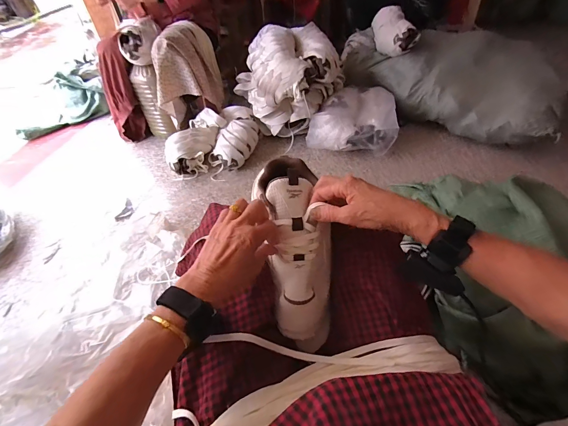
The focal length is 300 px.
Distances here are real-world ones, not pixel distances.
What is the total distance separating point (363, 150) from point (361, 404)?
113.1cm

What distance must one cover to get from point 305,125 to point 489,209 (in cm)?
75.9

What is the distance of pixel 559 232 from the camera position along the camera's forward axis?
30.45 inches

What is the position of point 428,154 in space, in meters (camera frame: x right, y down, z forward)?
(0.595, -0.243, 1.237)

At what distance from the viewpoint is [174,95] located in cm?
121.6

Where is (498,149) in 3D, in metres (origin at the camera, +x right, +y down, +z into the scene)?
(0.850, -0.252, 1.185)

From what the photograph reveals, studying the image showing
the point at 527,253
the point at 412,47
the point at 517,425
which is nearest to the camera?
the point at 527,253

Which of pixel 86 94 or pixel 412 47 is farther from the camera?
pixel 86 94

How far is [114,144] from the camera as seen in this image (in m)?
1.432

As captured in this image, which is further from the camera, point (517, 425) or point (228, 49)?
point (228, 49)

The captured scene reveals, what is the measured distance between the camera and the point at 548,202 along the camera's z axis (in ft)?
2.553

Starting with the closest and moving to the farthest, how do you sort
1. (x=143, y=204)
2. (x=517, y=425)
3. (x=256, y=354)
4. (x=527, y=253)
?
1. (x=527, y=253)
2. (x=256, y=354)
3. (x=517, y=425)
4. (x=143, y=204)

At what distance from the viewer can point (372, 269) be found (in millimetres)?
424

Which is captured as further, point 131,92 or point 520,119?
point 131,92

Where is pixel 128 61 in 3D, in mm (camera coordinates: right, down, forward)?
(-629, -610, 1210)

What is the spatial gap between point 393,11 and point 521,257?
4.795 ft

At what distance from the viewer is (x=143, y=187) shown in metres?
1.199

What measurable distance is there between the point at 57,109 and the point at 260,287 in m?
1.822

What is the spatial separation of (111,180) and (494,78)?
154.3 cm

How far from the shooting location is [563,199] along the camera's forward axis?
76.2 cm

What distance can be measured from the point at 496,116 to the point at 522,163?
0.209 meters

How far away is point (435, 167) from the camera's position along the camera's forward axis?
1.191 metres

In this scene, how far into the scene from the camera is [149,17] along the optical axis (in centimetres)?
120.9
